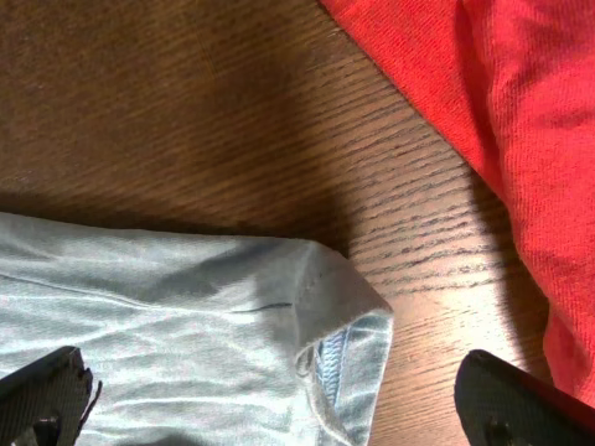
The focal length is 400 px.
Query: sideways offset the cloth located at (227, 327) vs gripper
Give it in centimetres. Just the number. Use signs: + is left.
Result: +1.5
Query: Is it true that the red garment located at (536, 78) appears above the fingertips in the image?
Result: yes
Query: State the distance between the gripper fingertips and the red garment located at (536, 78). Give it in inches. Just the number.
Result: 3.7
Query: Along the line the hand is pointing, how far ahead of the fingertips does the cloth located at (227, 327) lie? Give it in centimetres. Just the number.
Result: 3.8
